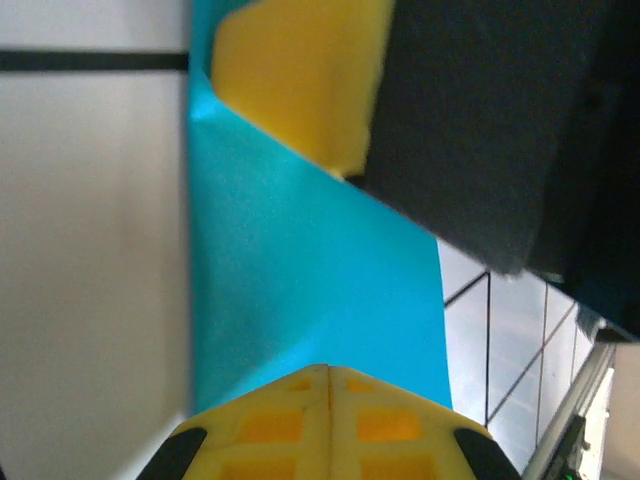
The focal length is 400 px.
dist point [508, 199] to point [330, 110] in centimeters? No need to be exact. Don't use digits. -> Three centimetres.
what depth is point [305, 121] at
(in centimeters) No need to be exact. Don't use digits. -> Seven centimetres.
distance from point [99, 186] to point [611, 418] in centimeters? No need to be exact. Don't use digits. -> Eighty centimetres.
